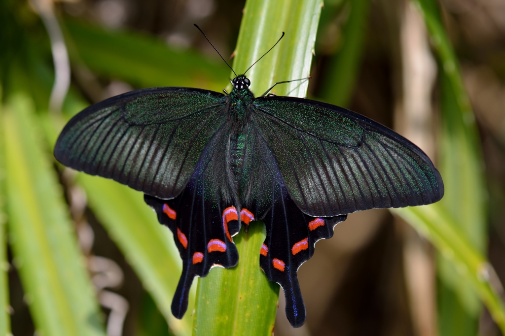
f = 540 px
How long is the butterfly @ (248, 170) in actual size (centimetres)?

9.6

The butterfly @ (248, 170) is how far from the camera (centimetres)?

13.5

